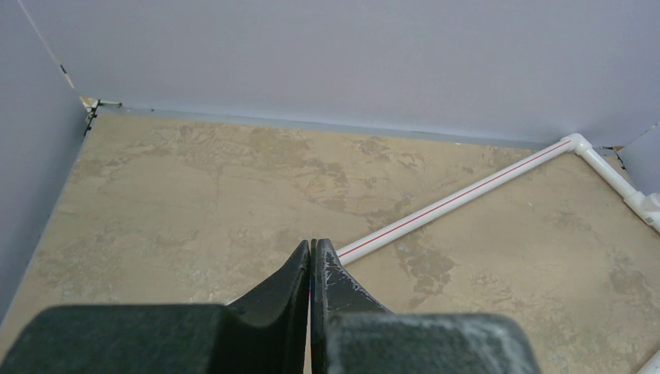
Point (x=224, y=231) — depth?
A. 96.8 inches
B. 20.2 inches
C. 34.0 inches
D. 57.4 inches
B
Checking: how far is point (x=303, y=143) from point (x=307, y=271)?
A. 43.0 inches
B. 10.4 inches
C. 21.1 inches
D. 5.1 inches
C
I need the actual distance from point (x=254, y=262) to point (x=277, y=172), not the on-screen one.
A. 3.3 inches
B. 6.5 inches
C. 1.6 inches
B
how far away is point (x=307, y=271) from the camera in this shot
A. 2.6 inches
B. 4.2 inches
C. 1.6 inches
B
